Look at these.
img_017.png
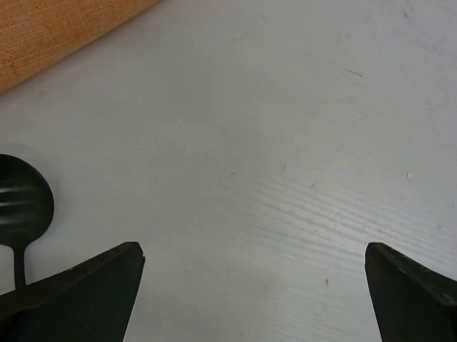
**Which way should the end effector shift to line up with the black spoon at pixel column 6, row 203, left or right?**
left

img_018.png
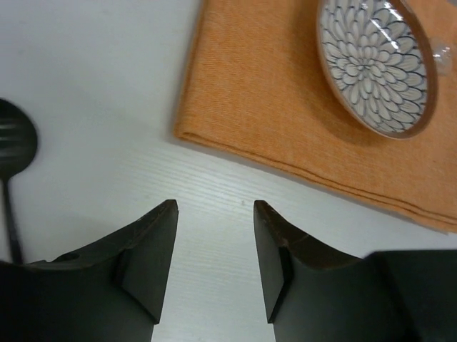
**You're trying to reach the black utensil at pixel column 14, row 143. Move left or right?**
left

